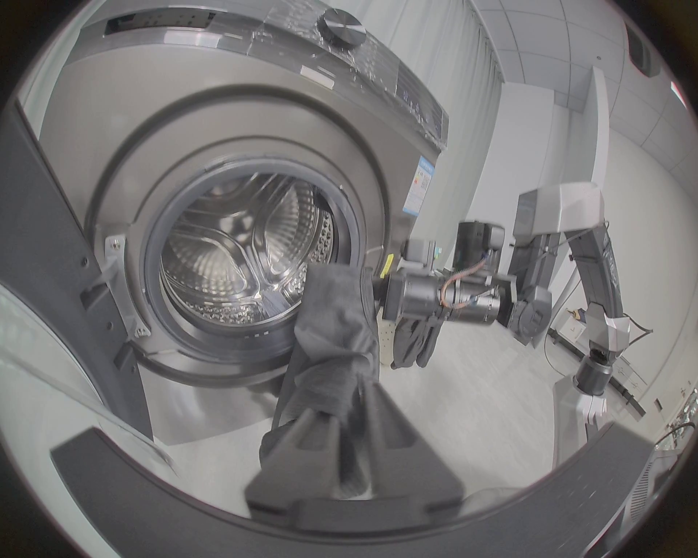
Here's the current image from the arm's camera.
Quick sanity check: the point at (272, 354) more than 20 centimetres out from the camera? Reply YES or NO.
YES
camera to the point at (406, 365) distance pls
approximately 64 centimetres
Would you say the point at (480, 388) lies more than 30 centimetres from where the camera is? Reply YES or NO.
YES
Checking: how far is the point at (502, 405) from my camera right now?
approximately 66 centimetres
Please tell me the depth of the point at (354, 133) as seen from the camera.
approximately 21 centimetres
